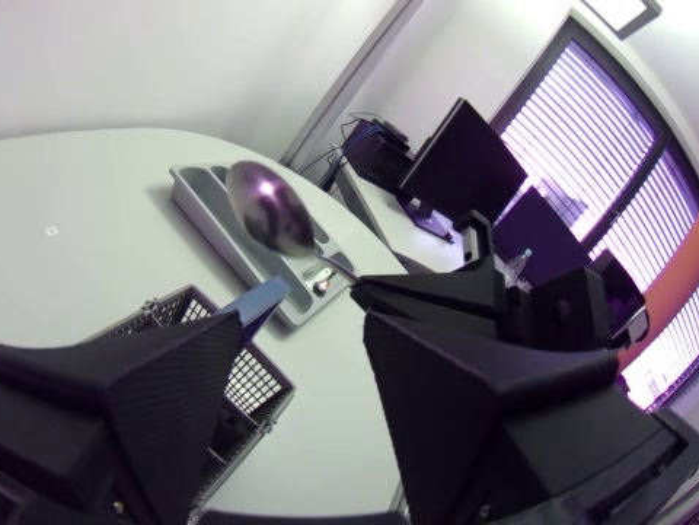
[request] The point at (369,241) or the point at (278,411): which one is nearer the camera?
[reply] the point at (278,411)
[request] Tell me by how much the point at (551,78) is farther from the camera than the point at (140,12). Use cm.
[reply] 134.0 centimeters
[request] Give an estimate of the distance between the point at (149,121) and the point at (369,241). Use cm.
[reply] 69.8 centimeters
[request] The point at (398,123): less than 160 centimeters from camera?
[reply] no
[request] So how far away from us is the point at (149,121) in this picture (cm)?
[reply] 65.4 centimeters
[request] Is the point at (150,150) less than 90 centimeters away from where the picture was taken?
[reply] yes
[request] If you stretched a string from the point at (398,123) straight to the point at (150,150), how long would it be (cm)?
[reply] 182.3 centimeters
